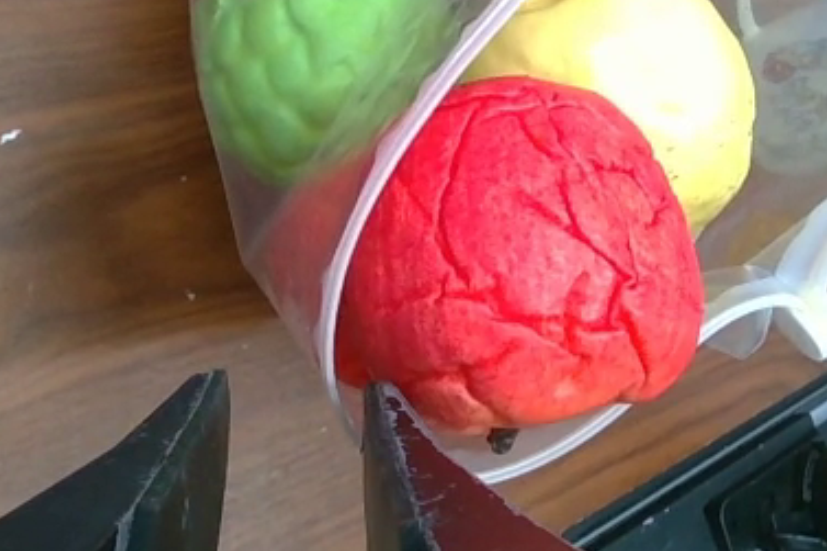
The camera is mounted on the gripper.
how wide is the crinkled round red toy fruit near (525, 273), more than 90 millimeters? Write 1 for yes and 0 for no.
0
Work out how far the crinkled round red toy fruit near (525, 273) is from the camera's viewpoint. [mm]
Around 144 millimeters.
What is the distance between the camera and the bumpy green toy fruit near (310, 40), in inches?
Maybe 7.8 inches.
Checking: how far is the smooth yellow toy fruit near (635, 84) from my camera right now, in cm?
The depth is 18.4 centimeters.
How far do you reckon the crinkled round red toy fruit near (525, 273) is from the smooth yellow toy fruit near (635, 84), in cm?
Somewhere around 6.5 centimeters.
